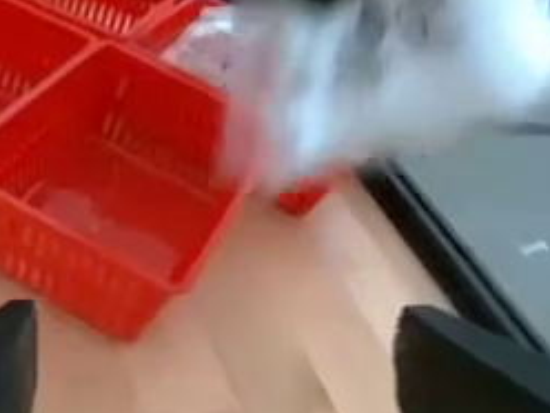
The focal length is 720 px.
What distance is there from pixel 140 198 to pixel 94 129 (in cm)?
5.4

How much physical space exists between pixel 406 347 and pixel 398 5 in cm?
13.1

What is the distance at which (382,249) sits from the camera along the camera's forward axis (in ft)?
1.465

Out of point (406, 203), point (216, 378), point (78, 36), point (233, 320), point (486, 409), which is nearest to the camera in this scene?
point (486, 409)

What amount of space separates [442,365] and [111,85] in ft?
1.098

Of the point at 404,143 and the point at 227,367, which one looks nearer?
the point at 404,143

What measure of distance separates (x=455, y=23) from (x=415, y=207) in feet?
0.850

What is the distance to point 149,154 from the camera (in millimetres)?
414

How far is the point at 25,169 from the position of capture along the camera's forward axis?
1.132 ft

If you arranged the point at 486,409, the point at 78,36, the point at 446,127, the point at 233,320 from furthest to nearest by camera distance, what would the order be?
the point at 78,36, the point at 233,320, the point at 446,127, the point at 486,409

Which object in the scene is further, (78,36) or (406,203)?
(406,203)

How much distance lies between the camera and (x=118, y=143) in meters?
0.414

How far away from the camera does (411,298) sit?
42.3cm

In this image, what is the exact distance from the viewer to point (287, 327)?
36.5 cm

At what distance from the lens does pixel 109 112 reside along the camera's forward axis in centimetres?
40.5

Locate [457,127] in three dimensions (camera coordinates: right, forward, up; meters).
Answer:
(0.052, 0.221, 0.023)

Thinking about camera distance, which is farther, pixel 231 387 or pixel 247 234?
pixel 247 234

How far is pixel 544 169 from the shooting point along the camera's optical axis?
2801 millimetres

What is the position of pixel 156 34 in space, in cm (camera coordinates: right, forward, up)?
(-7.2, 42.8, 10.4)

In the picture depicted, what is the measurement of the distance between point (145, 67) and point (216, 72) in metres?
0.049

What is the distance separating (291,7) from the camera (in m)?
0.214

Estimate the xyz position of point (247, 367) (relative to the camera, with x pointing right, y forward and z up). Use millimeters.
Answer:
(-14, 336, -75)

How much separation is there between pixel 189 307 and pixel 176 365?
36 mm
